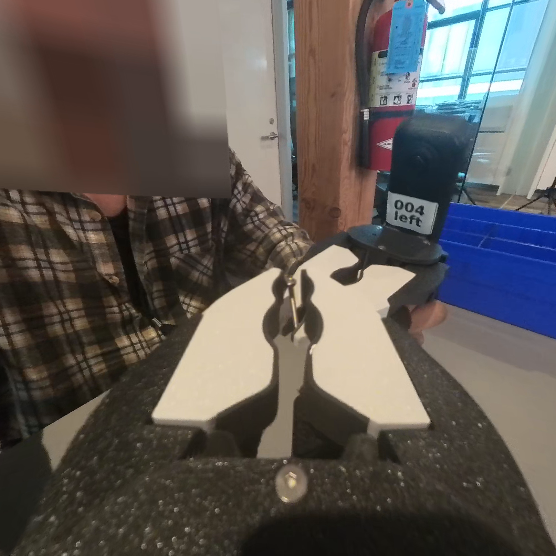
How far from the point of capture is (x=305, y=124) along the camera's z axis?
2.490 feet

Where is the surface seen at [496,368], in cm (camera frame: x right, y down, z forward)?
(25.6, 10.6, 30.6)

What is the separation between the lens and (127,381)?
0.237ft

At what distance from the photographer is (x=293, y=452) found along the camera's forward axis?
24.2cm

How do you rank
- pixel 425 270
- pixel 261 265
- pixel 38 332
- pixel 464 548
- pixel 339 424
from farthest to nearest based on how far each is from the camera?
pixel 261 265 > pixel 38 332 > pixel 425 270 > pixel 339 424 > pixel 464 548

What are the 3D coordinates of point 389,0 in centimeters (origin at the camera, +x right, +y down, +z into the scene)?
(24.7, -60.9, 63.0)

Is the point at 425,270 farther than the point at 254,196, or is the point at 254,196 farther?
the point at 254,196

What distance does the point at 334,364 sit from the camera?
0.08m

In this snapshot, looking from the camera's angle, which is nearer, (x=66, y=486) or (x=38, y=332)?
(x=66, y=486)

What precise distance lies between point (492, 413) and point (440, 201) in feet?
0.73

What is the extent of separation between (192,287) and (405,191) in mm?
352

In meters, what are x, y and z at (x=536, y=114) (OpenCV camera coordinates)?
(3.061, -1.928, 3.211)

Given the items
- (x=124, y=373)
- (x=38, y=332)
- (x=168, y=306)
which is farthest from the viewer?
(x=168, y=306)

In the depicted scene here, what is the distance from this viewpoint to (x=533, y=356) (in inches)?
12.44

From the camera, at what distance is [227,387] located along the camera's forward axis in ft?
0.23

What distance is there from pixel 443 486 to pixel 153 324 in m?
0.44

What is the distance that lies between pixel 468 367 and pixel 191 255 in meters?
0.41

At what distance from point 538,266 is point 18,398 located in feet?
2.03

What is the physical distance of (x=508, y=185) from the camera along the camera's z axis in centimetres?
358.6

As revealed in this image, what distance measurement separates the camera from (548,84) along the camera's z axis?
10.097 ft

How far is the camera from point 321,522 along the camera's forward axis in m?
0.04

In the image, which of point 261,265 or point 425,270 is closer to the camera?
point 425,270

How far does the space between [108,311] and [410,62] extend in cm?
71.8
